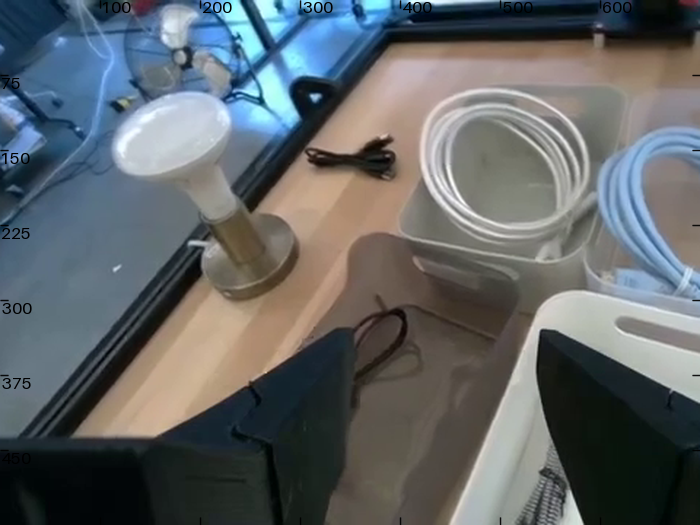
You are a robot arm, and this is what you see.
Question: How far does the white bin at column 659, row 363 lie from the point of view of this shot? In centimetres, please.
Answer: Roughly 26.5 cm

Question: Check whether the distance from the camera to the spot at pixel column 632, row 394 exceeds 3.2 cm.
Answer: Yes

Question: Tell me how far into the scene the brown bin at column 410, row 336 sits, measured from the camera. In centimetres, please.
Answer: Roughly 38.5 cm

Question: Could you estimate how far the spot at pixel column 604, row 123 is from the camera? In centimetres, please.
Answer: Roughly 39.0 cm

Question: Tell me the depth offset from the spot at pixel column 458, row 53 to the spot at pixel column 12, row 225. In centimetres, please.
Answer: Roughly 208.1 cm

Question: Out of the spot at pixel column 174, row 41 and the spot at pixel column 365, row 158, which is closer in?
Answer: The spot at pixel column 365, row 158

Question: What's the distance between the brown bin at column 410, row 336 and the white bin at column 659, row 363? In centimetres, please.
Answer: Roughly 18.2 cm

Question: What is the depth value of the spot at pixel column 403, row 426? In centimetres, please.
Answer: Roughly 33.9 cm

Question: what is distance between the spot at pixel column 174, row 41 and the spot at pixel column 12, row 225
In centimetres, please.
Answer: Roughly 132.6 cm

